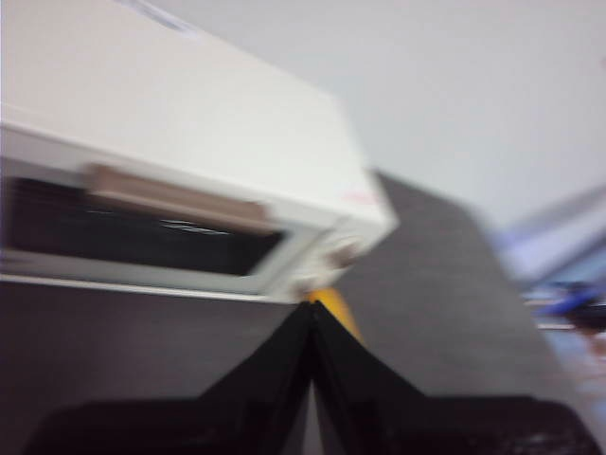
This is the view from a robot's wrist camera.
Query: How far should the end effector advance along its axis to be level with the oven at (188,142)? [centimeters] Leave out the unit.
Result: 22.2
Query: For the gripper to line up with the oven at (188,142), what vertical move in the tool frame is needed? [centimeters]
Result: 1.8 up
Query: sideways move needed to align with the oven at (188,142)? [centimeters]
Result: 9.2 left
